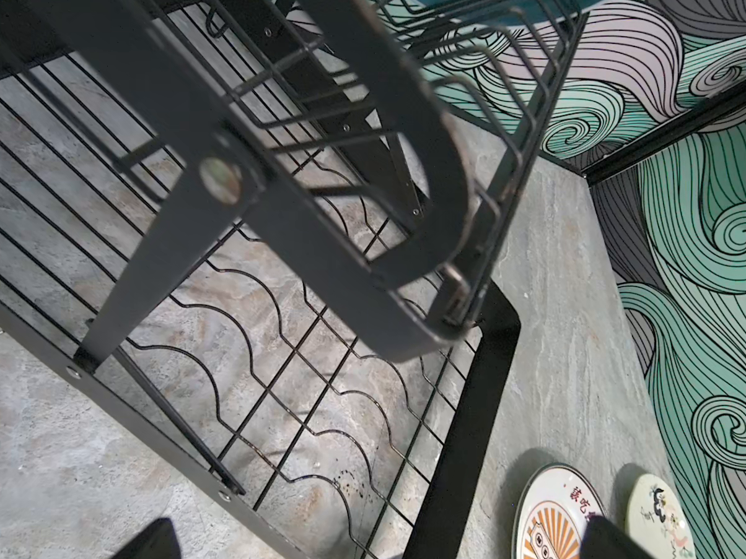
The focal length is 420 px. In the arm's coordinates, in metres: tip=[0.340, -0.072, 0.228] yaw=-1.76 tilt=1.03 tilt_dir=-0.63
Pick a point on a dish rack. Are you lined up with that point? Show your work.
Dish rack: pixel (204, 311)
Where the gripper would land if lowered vertically: (174, 505)
Error right in the image ≈ -0.005 m (measured parallel to the ground, though from here the point appears right of the landing spot)
Error up in the image ≈ 0.114 m
Image right, in the arm's axes = (cos(yaw), sin(yaw)) = (cos(-1.76), sin(-1.76)) = (-0.188, -0.982)
Image up, in the arm's axes = (-sin(yaw), cos(yaw)) = (0.982, -0.188)
Move = error right · image right + error up · image up = -0.005 · (-0.188, -0.982) + 0.114 · (0.982, -0.188) = (0.113, -0.017) m
New position = tip + move = (0.340, -0.072) + (0.113, -0.017) = (0.453, -0.089) m
Length of the move = √(0.113² + (-0.017)²) = 0.114 m
Lined up (within 0.02 m)? 0.114 ≥ 0.02, so no
